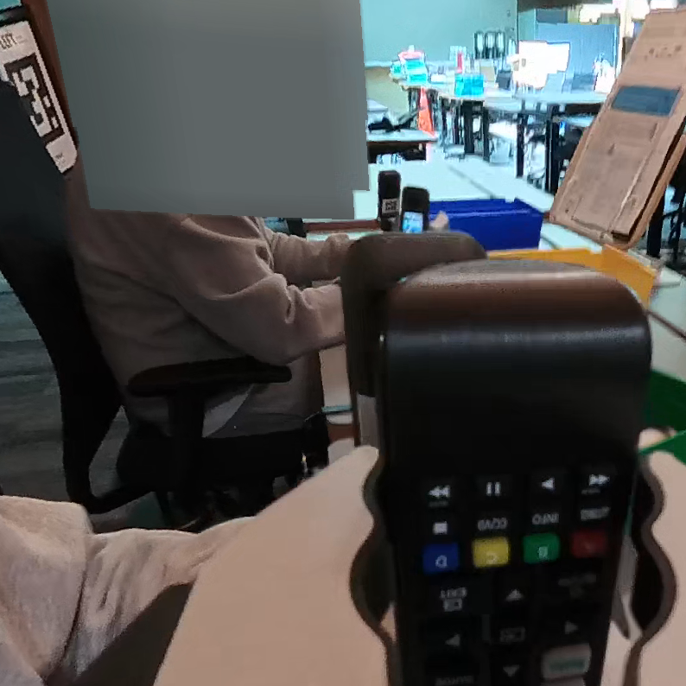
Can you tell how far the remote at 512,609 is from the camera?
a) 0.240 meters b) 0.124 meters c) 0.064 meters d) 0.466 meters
b)
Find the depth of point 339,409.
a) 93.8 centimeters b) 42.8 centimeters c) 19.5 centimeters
a)
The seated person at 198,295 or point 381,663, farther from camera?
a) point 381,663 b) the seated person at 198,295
b)
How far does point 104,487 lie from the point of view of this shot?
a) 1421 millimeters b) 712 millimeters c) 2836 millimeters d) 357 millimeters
a)
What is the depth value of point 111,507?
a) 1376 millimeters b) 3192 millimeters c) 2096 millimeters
a)
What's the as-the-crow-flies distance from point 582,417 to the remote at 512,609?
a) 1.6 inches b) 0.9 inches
a)
